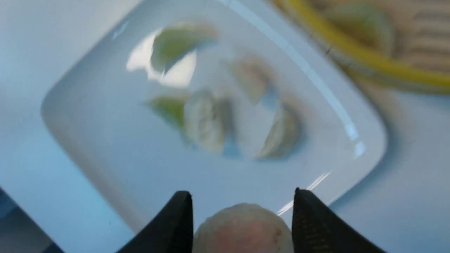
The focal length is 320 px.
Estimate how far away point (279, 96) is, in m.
0.270
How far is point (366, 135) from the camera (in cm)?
25.4
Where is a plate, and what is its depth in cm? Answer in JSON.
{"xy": [132, 155], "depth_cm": 29.4}
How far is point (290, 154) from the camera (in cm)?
26.9
